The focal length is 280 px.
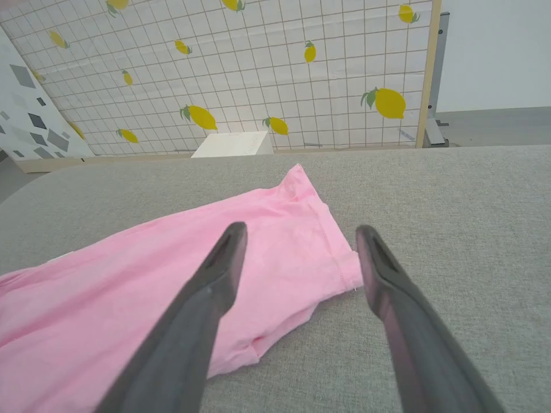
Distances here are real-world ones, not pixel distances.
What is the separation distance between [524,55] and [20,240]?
1.18 meters

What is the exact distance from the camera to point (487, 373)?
0.499 feet

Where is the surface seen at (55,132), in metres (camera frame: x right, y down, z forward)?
(-0.896, -0.302, 1.182)

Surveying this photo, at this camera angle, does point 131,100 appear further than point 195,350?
Yes

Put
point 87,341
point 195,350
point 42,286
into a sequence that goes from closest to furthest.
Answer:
point 195,350 < point 87,341 < point 42,286

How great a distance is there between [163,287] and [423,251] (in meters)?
0.21

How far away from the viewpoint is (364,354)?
17.6 cm

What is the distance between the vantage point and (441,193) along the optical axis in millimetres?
264

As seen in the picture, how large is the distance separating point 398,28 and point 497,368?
718 mm

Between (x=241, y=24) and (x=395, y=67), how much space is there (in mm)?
406

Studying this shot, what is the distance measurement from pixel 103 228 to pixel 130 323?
162 millimetres

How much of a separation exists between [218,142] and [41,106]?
0.74 m

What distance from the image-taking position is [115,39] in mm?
835

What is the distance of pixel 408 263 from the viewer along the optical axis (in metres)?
0.21

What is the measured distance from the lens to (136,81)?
3.016ft

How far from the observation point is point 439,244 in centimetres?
22.1

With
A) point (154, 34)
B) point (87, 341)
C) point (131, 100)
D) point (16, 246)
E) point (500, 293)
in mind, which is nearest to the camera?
point (500, 293)

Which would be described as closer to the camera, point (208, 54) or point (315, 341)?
point (315, 341)

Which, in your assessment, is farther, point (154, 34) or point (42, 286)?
point (154, 34)

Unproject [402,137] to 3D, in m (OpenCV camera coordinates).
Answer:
(0.375, -0.202, 0.816)

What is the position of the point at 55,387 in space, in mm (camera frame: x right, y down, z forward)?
(-147, 121, 190)

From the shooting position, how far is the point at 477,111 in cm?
86.5

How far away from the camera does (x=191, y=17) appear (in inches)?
29.11
